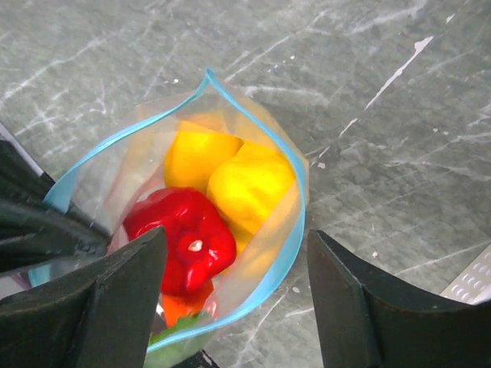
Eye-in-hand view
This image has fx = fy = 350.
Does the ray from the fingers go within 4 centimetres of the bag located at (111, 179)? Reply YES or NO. NO
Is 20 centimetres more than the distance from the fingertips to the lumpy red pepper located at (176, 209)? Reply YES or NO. YES
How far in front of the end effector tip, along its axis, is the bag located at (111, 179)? Approximately 46 millimetres
